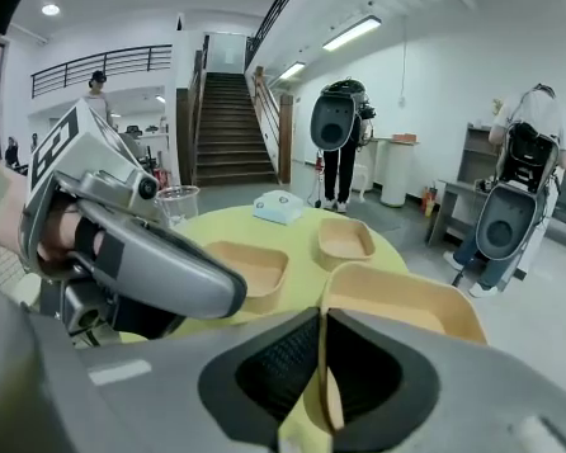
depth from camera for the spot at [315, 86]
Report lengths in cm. 364.9cm
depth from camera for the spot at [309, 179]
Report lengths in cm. 310.7cm
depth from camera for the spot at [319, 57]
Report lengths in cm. 318.5cm
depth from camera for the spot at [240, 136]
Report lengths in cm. 333.7cm
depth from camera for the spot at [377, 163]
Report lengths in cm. 240.6cm
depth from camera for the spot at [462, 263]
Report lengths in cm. 117.9cm
